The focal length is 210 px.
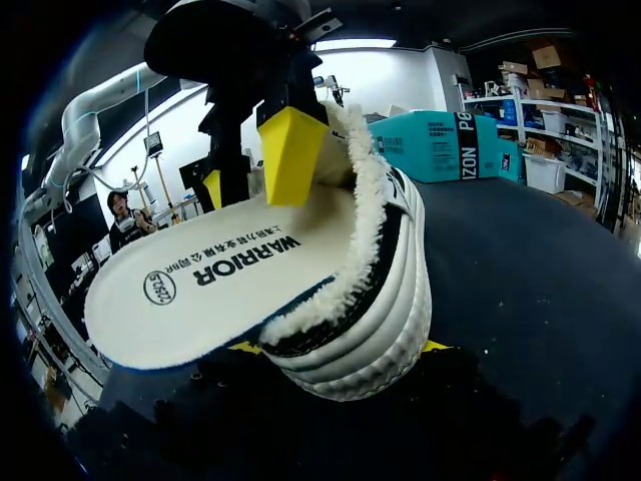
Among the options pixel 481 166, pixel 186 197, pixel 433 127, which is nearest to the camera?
pixel 433 127

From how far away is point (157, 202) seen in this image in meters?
2.517

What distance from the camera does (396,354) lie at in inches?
2.40

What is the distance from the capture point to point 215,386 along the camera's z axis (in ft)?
0.182

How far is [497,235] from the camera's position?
0.171 meters

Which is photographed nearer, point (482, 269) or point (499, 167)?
point (482, 269)

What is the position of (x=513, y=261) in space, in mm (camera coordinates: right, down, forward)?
(154, 5, 133)

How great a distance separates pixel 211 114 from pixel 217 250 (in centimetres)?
11.3

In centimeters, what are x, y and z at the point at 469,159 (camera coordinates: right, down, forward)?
(28.2, -19.9, 34.2)

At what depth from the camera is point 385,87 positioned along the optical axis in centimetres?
247.2

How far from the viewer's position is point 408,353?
0.064 meters

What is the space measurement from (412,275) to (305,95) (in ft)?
0.306

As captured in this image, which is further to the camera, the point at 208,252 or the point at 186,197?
the point at 186,197

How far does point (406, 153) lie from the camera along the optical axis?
40.1 cm

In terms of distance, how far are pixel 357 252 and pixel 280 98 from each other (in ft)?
0.263

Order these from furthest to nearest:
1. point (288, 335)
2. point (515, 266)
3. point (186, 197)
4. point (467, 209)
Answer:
1. point (186, 197)
2. point (467, 209)
3. point (515, 266)
4. point (288, 335)

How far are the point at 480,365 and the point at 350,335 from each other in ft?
0.263

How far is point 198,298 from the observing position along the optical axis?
0.051 meters

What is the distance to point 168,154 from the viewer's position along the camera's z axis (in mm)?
2585

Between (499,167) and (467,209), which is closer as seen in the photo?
(467,209)

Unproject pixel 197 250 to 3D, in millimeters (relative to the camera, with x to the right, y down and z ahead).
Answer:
(-49, -2, 64)

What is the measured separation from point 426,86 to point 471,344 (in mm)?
3911

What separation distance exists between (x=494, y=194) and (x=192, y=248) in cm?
40.1
